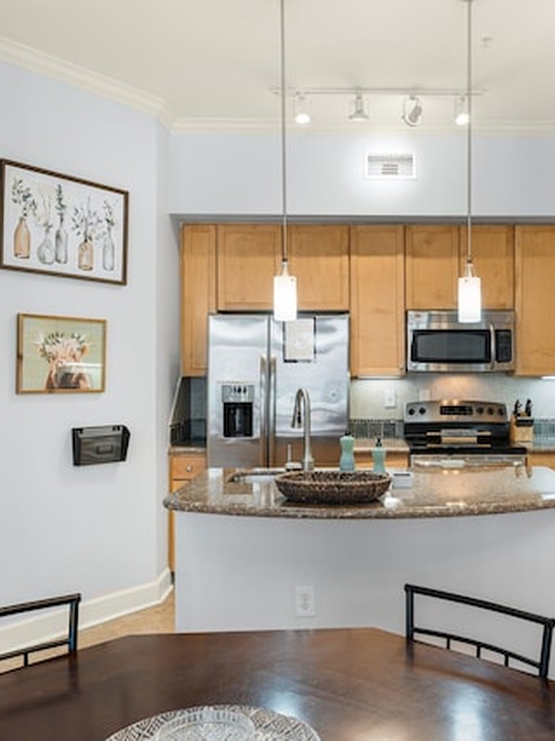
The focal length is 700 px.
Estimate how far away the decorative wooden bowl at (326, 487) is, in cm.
235.7
